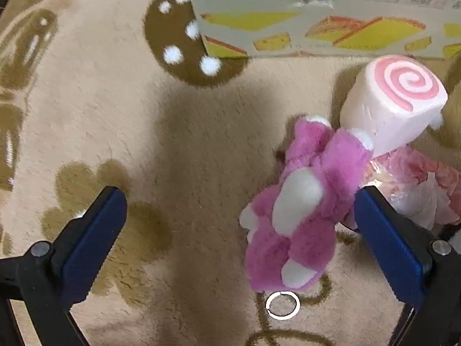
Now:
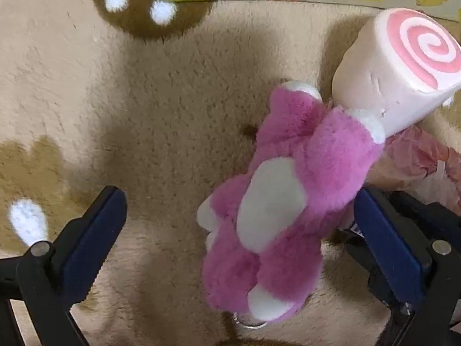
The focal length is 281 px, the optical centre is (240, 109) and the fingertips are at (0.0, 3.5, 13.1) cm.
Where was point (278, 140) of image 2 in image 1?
[301, 156]
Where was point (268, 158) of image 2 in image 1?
[294, 170]
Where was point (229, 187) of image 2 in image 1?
[265, 194]
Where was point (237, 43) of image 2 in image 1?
[268, 90]
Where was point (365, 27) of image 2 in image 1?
[360, 72]
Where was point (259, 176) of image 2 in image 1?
[288, 182]
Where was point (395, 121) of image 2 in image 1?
[384, 137]
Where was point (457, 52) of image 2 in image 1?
[434, 84]
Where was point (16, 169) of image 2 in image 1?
[81, 185]
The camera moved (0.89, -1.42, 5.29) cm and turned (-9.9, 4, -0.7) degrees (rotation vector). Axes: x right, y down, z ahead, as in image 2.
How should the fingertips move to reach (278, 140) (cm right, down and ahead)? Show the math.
In image 1: (301, 156)
Lens distortion: small
Corrected for the turn = (301, 156) rotated by (9.9, -4, 0.7) degrees = (280, 107)
Shift in y = 107 - 140 = -33 px
Pixels from centre = 107 - 109 = -2 px
Depth = (focal length · move down - pixels from centre · move ahead) / shift = (281 · (-1.42) - (-2) · 5.29) / (-33) = (-399.02 - (-10.58)) / (-33) = -388.44 / (-33) = 11.8 cm
Right of the camera = (x - centre x) · depth / focal length = (278 - 240) · 11.8 / 281 = 1.6 cm
Down from the camera = (y - centre y) · depth / focal length = (140 - 109) · 11.8 / 281 = 1.3 cm
Offset = (right, down, depth) - fingertips = (1.6, 1.3, 11.8) - (0.0, 3.5, 13.1) = (1.6, -2.2, -1.3) cm
Between the fingers? no
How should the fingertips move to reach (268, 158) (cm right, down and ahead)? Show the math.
In image 1: (294, 170)
Lens distortion: small
Corrected for the turn = (294, 170) rotated by (9.9, -4, 0.7) degrees = (272, 121)
Shift in y = 121 - 158 = -37 px
Pixels from centre = 121 - 109 = 12 px
Depth = (focal length · move down - pixels from centre · move ahead) / shift = (281 · (-1.42) - 12 · 5.29) / (-37) = (-399.02 - 63.48) / (-37) = -462.5 / (-37) = 12.5 cm
Right of the camera = (x - centre x) · depth / focal length = (268 - 240) · 12.5 / 281 = 1.2 cm
Down from the camera = (y - centre y) · depth / focal length = (158 - 109) · 12.5 / 281 = 2.2 cm
Offset = (right, down, depth) - fingertips = (1.2, 2.2, 12.5) - (0.0, 3.5, 13.1) = (1.2, -1.3, -0.6) cm
Between the fingers? maybe
